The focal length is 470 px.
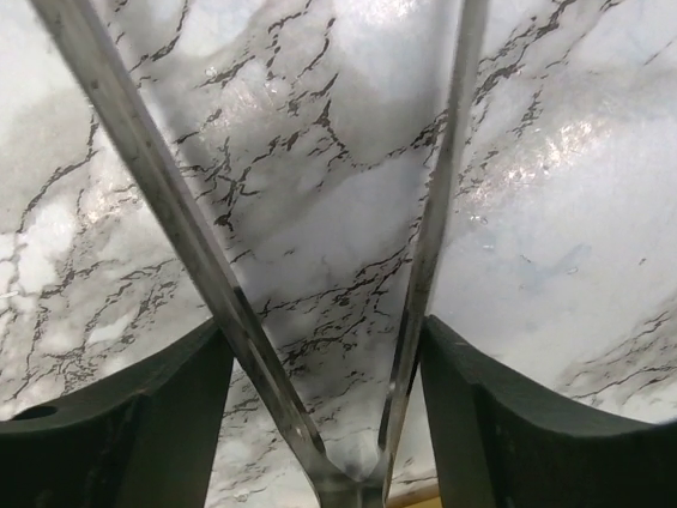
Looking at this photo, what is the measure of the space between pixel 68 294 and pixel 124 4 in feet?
0.287

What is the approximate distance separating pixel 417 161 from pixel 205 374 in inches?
3.19

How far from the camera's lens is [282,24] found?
0.397ft

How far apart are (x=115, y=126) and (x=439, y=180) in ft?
0.300

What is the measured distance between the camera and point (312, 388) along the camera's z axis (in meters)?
0.161

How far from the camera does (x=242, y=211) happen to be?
13.9 cm

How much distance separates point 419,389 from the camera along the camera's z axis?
0.527 feet

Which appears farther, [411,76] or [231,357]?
[231,357]

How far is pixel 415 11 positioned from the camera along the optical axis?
0.119 meters

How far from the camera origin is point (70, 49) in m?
0.124

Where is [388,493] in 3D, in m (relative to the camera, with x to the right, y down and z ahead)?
(0.019, 0.091, 0.176)

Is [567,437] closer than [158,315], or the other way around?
[567,437]

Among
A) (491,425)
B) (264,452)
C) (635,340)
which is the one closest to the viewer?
(491,425)

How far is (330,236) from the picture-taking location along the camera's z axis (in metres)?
0.141

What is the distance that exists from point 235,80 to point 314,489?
14.6 cm

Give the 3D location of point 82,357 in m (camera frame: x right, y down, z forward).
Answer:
(-0.087, 0.035, 0.158)

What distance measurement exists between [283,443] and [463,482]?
92 mm

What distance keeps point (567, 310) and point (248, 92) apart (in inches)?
4.61

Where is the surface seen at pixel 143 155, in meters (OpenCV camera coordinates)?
(-0.055, -0.028, 0.133)

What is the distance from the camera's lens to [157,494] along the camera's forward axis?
8.8 cm

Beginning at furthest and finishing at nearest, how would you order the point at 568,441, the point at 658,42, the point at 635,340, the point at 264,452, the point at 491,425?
the point at 264,452
the point at 635,340
the point at 658,42
the point at 491,425
the point at 568,441

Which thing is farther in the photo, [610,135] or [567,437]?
[610,135]

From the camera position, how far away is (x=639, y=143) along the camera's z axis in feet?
0.424
